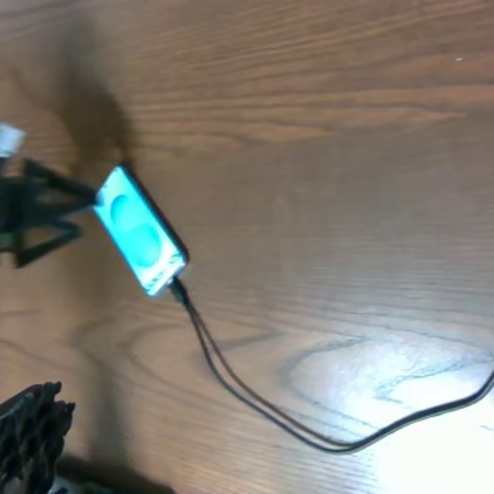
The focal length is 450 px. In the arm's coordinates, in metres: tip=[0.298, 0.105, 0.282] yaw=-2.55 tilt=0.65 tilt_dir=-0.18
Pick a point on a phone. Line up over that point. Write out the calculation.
Phone: at (146, 239)
Spot straight below the gripper: (442, 292)
Error right in the image ≈ -0.307 m
Error up in the image ≈ 0.043 m
Image right, in the arm's axes = (cos(yaw), sin(yaw)) = (cos(-2.55), sin(-2.55)) = (-0.830, -0.558)
Image up, in the arm's axes = (-sin(yaw), cos(yaw)) = (0.558, -0.830)
Move = error right * image right + error up * image up = -0.307 * (-0.830, -0.558) + 0.043 * (0.558, -0.830) = (0.279, 0.136) m
Target = tip + move = (0.298, 0.105) + (0.279, 0.136) = (0.577, 0.241) m
Length of the move = sqrt(0.279^2 + 0.136^2) = 0.310 m
Lined up before the move (within 0.02 m)? 0.310 >= 0.02, so no
